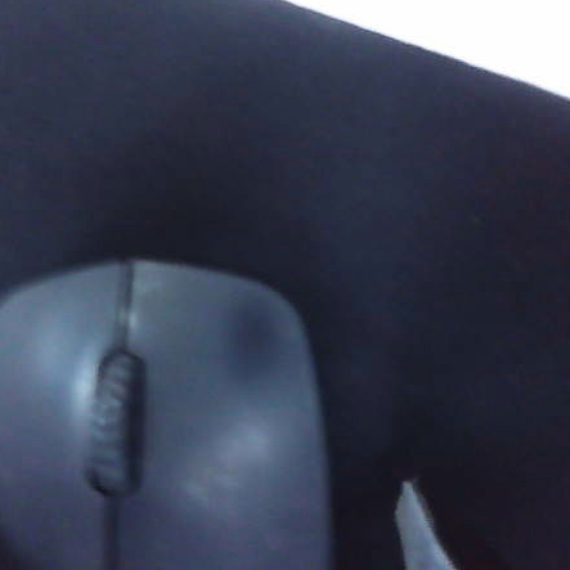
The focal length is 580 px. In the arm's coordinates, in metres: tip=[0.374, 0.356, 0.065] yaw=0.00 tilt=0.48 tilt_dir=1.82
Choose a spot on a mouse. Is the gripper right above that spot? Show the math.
Mouse: at (144, 416)
Spot straight below the gripper: (180, 487)
Offset right in the picture ≈ -0.005 m
Offset up in the picture ≈ 0.013 m
Picture right, in the arm's axes = (cos(yaw), sin(yaw)) = (cos(0.00), sin(0.00)) = (1.000, 0.000)
Picture up, in the arm's axes = (-sin(yaw), cos(yaw)) = (0.000, 1.000)
Move = offset right × picture right + offset up × picture up = -0.005 × (1.000, 0.000) + 0.013 × (0.000, 1.000) = (-0.005, 0.013) m
Target = tip + move = (0.374, 0.356) + (-0.005, 0.013) = (0.369, 0.369) m
Length of the move = √((-0.005)² + 0.013²) = 0.014 m
Lined up (within 0.02 m)? 0.014 < 0.02, so yes
